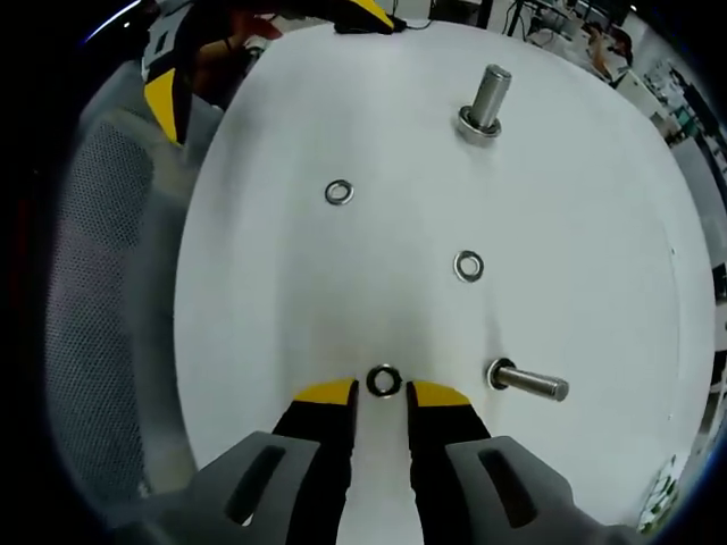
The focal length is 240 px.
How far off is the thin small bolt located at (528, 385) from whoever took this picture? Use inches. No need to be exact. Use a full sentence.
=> From the viewpoint of this photo, the thin small bolt located at (528, 385) is 3 in away.
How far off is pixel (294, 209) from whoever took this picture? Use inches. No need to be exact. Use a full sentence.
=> From the viewpoint of this photo, pixel (294, 209) is 6 in away.
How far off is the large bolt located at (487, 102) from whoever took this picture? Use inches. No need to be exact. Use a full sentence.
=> From the viewpoint of this photo, the large bolt located at (487, 102) is 5 in away.
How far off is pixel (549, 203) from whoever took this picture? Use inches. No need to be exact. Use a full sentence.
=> From the viewpoint of this photo, pixel (549, 203) is 6 in away.
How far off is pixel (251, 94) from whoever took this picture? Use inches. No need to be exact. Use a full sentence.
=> From the viewpoint of this photo, pixel (251, 94) is 7 in away.
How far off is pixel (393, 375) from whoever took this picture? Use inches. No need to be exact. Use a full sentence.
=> From the viewpoint of this photo, pixel (393, 375) is 5 in away.
